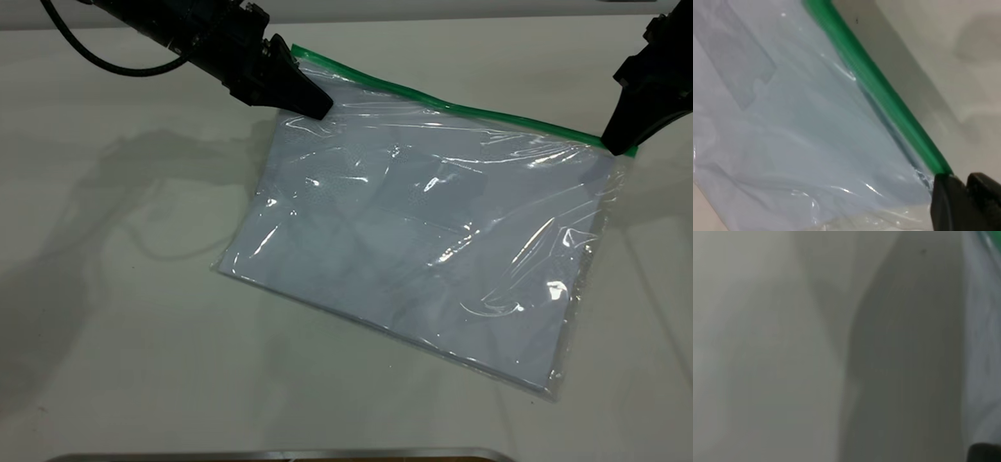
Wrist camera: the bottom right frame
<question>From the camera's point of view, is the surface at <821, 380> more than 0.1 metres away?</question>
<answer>Yes.</answer>
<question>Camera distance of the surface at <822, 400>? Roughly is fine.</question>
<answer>Approx. 0.20 metres.</answer>
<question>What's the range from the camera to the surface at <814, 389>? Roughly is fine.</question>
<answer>Approx. 0.20 metres.</answer>
